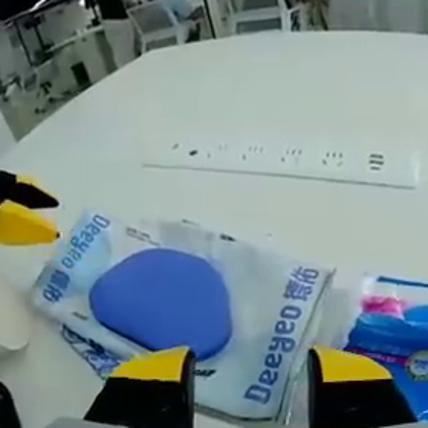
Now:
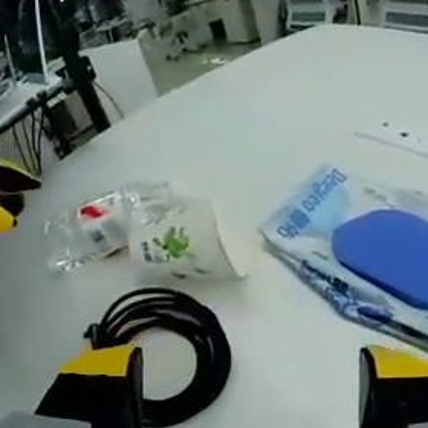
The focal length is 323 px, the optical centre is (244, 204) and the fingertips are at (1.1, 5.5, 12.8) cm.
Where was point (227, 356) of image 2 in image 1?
out of view
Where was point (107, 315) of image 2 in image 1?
out of view
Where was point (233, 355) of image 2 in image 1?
out of view
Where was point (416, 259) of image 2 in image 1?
[177, 302]
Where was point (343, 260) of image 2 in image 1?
[100, 318]
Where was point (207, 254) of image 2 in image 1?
out of view
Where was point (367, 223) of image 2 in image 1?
[126, 271]
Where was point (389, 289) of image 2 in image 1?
[145, 345]
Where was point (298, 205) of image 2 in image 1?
[58, 264]
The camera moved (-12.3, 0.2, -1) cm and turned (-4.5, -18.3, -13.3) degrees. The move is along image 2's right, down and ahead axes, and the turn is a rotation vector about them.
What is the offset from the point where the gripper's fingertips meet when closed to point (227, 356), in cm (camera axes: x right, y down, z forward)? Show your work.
Same point in image 1: out of view, so can't triangulate
Depth ~ 20.2 cm
Right of the camera ~ -1.2 cm
Down from the camera ~ 10.4 cm
From the fingertips = (right, down, depth) - fingertips = (-1.2, 10.4, 20.2) - (1.1, 5.5, 12.8) = (-2.3, 4.9, 7.4) cm
Between the fingers? no
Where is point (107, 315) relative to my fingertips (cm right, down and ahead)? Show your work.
Same point in image 1: out of view, so can't triangulate
Depth ~ 22.8 cm
Right of the camera ~ -10.8 cm
Down from the camera ~ 8.8 cm
From the fingertips = (right, down, depth) - fingertips = (-10.8, 8.8, 22.8) - (1.1, 5.5, 12.8) = (-11.9, 3.3, 10.0) cm
Between the fingers? no
